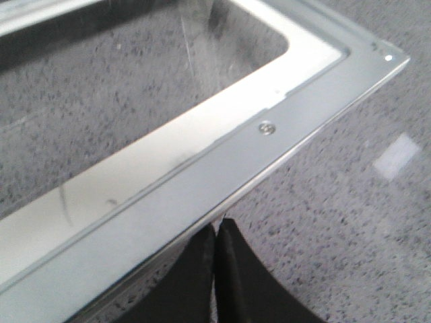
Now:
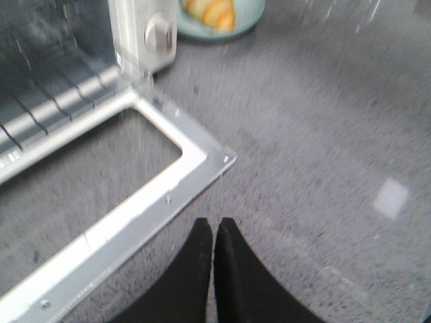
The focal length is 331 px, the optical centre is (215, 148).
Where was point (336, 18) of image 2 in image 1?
out of view
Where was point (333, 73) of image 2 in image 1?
out of view
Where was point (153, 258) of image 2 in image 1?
hidden
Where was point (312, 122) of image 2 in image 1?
out of view
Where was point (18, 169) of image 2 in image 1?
out of view
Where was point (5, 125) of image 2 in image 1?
out of view
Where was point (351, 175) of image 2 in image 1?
out of view
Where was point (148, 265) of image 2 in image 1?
hidden
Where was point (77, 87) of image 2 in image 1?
out of view
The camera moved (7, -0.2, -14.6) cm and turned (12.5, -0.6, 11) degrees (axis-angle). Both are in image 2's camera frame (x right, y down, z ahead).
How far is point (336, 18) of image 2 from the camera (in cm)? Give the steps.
Match in image 1: out of view, so can't triangulate
Depth by eye ≈ 59.1 cm
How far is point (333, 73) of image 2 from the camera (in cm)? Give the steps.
Match in image 1: out of view, so can't triangulate
Depth by eye ≈ 49.8 cm
